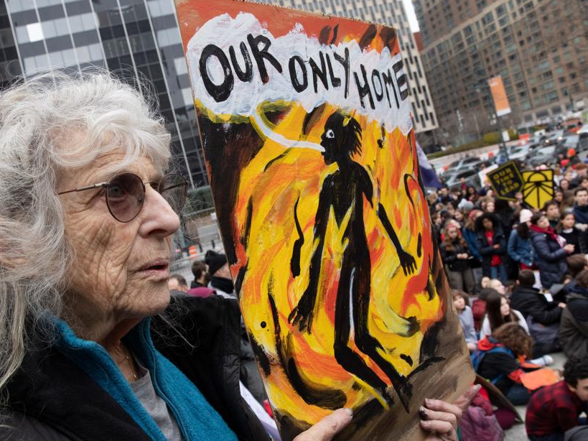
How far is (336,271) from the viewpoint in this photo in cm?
153

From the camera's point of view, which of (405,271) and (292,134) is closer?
(292,134)

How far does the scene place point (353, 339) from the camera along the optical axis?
4.99 feet

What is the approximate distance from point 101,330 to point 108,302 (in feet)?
0.26

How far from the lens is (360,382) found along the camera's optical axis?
150cm

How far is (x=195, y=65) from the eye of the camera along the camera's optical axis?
127 cm

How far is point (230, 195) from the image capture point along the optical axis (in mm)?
1298

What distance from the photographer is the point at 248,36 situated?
1.41 m

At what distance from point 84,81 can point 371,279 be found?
97 centimetres

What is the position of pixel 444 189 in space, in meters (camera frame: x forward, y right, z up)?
(22.71, 6.23, 1.29)

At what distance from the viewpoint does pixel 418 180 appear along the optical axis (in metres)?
2.00

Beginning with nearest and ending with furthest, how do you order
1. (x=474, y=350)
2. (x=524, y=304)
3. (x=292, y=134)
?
(x=292, y=134) < (x=474, y=350) < (x=524, y=304)

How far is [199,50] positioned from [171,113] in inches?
1619

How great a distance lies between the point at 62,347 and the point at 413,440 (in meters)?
1.03

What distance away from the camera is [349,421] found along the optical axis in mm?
1408

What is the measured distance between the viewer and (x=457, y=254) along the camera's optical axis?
9.50 m

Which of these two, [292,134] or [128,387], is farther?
[292,134]

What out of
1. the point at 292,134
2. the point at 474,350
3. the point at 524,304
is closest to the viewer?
the point at 292,134

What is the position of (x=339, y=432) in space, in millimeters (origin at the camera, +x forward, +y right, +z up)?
(1399, 116, -545)

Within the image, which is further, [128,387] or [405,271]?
[405,271]

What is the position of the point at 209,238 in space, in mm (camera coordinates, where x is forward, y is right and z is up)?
(30060, -4700, -974)

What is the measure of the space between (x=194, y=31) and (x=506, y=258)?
885 centimetres

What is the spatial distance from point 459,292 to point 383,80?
485 centimetres
